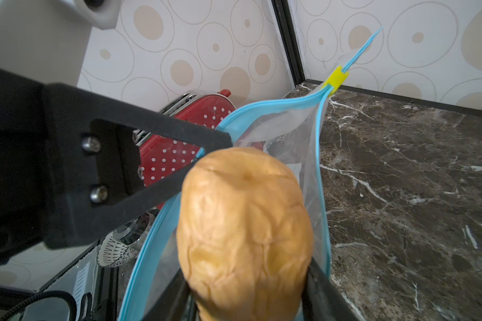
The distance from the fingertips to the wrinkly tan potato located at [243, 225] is 1.8 in.
